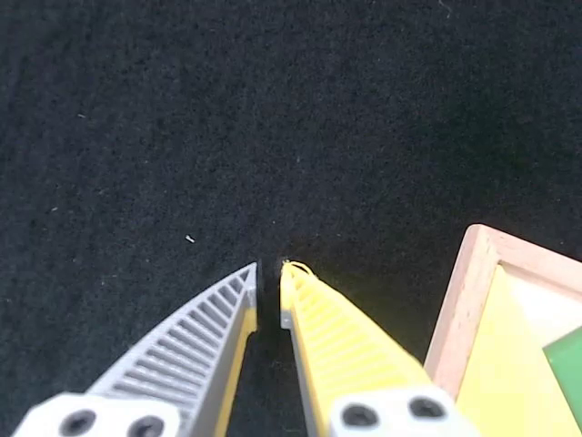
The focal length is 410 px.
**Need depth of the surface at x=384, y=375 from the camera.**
approx. 8.8 centimetres

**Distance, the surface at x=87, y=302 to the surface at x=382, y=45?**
approx. 13.6 centimetres

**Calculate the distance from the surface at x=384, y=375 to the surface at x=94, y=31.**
approx. 14.1 centimetres

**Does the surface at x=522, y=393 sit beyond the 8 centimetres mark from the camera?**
yes

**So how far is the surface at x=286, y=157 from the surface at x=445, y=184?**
approx. 5.8 centimetres

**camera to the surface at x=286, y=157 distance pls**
approx. 14.5 centimetres

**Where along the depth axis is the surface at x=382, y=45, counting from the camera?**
approx. 15.2 centimetres

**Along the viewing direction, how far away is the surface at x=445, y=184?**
approx. 14.9 centimetres

